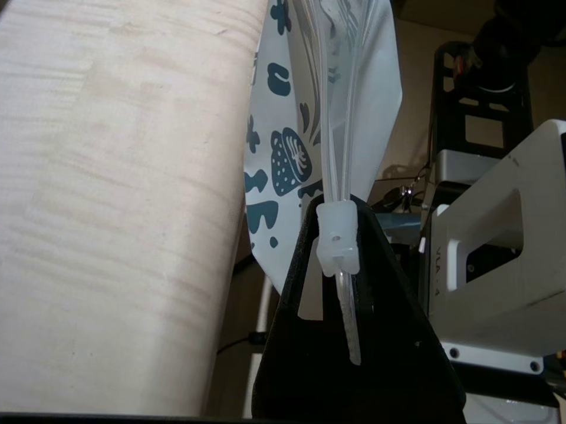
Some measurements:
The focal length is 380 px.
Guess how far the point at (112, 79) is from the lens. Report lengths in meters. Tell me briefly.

The range from the camera to the point at (112, 79) is 0.302 meters.

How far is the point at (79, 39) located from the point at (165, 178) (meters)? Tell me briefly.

Measured point to point, the point at (79, 39) and the point at (165, 178) are 0.145 meters apart.

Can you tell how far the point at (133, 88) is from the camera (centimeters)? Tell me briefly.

From the lens, the point at (133, 88) is about 30.1 centimeters away.

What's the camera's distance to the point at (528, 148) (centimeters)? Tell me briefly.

The point at (528, 148) sits 30.5 centimeters from the camera.

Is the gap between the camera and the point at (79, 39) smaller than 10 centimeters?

nope

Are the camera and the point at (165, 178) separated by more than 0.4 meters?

nope

